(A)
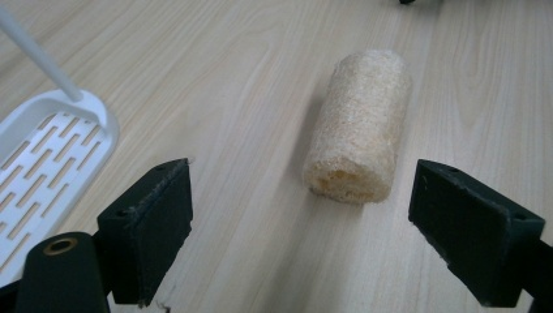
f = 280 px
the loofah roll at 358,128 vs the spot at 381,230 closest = the loofah roll at 358,128
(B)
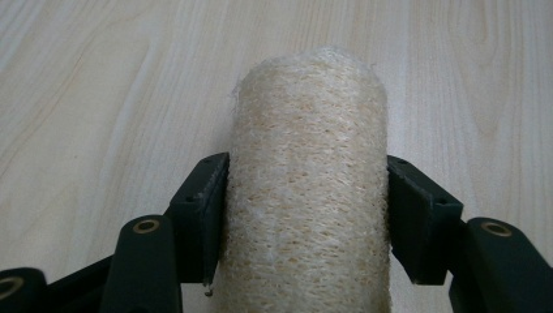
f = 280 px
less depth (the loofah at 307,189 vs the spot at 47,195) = the loofah at 307,189
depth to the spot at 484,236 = 6.1 centimetres
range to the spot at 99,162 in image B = 11.6 centimetres
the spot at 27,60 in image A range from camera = 21.9 centimetres
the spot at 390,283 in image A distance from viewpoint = 15.2 centimetres
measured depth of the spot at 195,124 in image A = 19.6 centimetres
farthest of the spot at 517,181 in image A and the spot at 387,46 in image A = the spot at 387,46 in image A
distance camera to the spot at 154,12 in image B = 14.2 centimetres
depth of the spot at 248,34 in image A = 23.8 centimetres
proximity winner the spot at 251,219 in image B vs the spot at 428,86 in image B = the spot at 251,219 in image B
